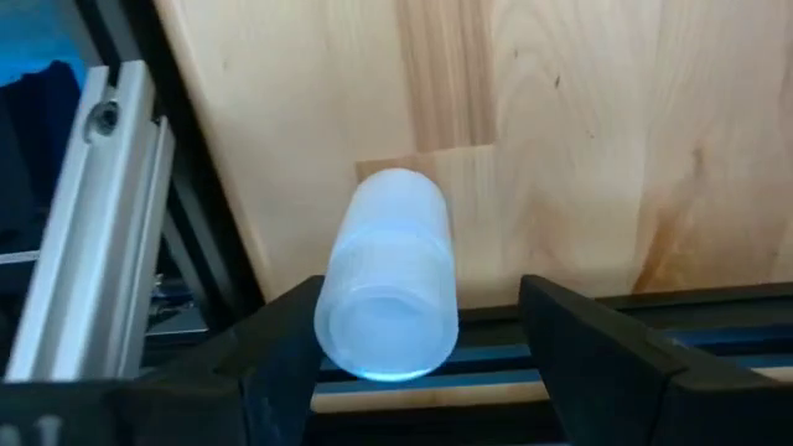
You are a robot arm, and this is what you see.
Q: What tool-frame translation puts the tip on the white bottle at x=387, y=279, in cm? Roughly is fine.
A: left 1 cm; up 1 cm; back 2 cm
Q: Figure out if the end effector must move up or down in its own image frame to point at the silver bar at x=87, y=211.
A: up
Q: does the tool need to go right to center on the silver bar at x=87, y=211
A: nope
